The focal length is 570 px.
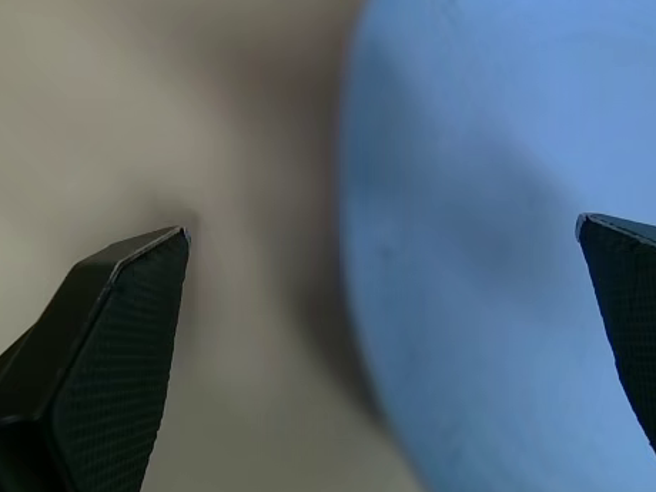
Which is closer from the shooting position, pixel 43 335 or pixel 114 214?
pixel 43 335

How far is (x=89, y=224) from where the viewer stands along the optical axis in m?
0.105

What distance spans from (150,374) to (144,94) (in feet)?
0.192

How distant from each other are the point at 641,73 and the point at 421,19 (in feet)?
0.244

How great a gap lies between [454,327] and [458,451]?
2.5 centimetres

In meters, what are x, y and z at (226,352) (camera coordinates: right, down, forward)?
(-0.019, 0.020, 0.107)

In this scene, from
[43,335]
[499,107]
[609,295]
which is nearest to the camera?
[43,335]

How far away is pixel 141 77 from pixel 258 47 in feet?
0.084

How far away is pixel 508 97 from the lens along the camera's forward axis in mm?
135

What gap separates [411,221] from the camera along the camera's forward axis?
12.0 cm

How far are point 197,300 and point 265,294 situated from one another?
0.52 inches

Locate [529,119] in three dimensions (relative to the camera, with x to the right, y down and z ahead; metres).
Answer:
(0.050, -0.031, 0.137)

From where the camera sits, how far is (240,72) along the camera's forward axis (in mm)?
119

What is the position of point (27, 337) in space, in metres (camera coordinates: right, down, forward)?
(-0.035, 0.011, 0.066)

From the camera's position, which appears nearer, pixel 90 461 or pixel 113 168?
pixel 90 461

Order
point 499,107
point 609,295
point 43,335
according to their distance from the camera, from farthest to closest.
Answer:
point 499,107
point 609,295
point 43,335

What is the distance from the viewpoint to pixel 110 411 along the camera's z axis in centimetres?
7.0

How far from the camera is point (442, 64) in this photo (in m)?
0.128

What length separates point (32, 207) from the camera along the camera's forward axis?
0.337 ft

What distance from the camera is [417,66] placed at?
0.125 m

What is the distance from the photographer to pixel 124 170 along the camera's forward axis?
0.109 meters

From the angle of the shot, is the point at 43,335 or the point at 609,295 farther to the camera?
the point at 609,295
